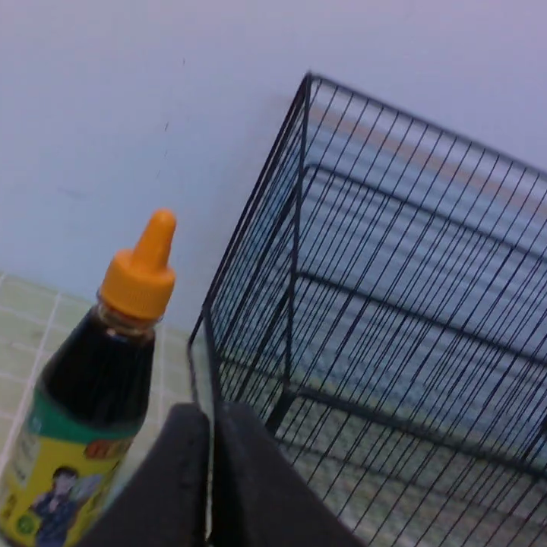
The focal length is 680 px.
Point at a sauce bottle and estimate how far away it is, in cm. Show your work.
Position in the image: (90, 396)
Edges: (47, 363), (148, 400)
Apparent size = √((148 - 47)² + (400 - 363)²) = 108 px
True size ≈ 5.0 cm
Distance = focal length · true size / apparent size = 680 · 5.0 / 108 = 31.5 cm
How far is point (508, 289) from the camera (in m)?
0.613
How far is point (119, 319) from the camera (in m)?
0.304
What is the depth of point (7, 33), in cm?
49.3
